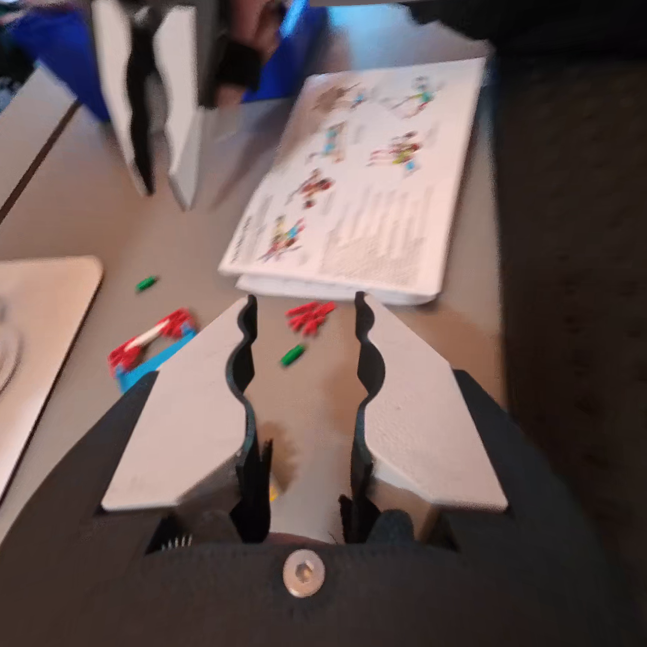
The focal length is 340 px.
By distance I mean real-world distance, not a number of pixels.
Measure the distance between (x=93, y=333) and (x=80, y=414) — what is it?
0.220 ft

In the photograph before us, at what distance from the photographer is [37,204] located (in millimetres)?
374

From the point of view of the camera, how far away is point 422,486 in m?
0.064

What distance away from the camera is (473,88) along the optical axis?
0.823 feet

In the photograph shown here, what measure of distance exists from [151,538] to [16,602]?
1.8 centimetres

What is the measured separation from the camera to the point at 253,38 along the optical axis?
22.4 centimetres

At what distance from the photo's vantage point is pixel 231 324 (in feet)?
0.361

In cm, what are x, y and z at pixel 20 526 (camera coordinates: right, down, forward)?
(-5.2, 3.4, 5.5)

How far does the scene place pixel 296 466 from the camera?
0.188 metres

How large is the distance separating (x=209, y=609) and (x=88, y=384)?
25.7 cm

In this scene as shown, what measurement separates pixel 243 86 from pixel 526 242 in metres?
0.198

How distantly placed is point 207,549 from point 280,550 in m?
0.011

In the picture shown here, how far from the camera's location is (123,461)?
0.216ft

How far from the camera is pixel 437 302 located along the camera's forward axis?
216 mm

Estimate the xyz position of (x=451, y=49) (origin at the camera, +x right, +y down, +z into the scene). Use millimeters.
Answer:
(114, -247, 329)

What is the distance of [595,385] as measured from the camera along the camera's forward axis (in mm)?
159

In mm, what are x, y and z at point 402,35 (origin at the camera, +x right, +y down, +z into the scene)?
(77, -286, 359)

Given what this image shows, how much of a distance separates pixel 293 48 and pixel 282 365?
0.991ft
